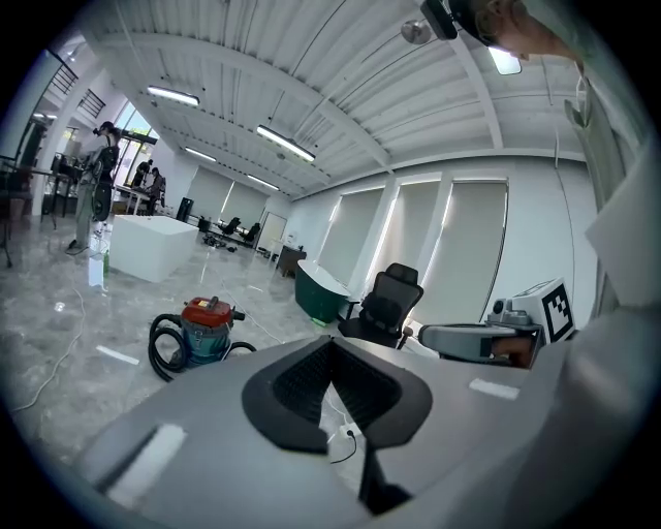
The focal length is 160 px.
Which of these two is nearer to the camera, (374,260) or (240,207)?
(374,260)

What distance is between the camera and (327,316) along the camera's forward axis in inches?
87.52

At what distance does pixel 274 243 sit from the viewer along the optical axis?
18.215 feet

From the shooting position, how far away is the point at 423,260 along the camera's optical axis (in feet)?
5.84

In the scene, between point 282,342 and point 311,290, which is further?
point 311,290

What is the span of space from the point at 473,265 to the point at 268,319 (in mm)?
2440

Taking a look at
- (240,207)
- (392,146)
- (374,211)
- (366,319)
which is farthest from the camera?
(240,207)

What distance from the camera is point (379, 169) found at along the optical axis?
2.61m

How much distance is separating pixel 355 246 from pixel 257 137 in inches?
129.03

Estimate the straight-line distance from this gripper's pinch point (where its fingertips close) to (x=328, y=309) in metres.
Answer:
2.17

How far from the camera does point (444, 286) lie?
1.58 m

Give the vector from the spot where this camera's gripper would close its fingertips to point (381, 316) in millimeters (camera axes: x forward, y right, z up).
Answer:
(1467, 549, -533)

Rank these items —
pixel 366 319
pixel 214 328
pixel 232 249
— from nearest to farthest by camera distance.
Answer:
pixel 214 328
pixel 366 319
pixel 232 249

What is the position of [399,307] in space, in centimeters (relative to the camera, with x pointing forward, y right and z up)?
(148.0, 70.8, -46.2)

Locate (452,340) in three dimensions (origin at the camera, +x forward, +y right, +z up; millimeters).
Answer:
(126, 127, -81)

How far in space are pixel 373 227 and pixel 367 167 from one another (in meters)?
1.36

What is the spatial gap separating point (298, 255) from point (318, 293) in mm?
2181

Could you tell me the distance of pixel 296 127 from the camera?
2318 mm

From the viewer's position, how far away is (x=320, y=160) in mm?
3246

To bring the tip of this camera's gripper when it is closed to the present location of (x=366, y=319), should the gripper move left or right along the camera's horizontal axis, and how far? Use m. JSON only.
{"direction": "right", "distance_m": 0.394}

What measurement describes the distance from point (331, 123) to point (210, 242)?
4.24 metres

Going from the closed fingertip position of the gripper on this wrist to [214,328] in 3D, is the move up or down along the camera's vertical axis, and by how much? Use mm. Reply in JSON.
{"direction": "down", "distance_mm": 319}

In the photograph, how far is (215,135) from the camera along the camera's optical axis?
9.621ft

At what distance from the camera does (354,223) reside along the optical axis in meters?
3.21

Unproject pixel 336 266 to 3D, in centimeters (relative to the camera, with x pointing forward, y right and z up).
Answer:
(334.6, 13.7, -8.2)

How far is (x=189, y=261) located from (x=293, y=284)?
221.6 cm

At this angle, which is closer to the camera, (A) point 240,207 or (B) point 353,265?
(B) point 353,265
